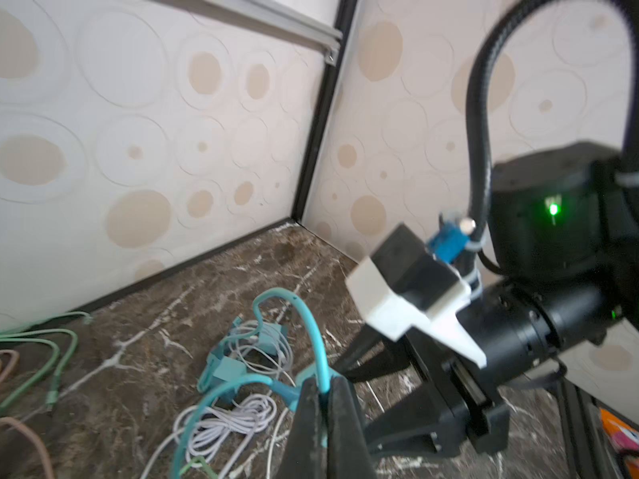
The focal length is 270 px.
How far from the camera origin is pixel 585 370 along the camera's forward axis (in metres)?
0.545

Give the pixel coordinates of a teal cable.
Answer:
[310,331]

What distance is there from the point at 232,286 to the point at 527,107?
62.7 centimetres

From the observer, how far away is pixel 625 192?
0.136m

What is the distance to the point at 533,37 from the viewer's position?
44.3 centimetres

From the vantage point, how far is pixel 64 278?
16.07 inches

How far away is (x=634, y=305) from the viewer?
16.0cm

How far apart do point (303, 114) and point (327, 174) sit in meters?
0.163

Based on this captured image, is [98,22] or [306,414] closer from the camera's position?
[306,414]

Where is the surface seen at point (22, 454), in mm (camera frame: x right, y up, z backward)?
(-306, -207, -280)

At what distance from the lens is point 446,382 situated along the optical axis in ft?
0.512

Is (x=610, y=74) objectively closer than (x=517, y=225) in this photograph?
No

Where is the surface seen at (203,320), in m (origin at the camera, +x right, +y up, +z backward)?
(-0.194, -0.127, -0.452)

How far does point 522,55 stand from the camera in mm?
457

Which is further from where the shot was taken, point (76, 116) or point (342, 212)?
point (342, 212)

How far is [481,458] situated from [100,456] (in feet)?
1.625

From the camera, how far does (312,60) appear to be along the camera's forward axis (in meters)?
0.602

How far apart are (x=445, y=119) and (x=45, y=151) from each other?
648mm
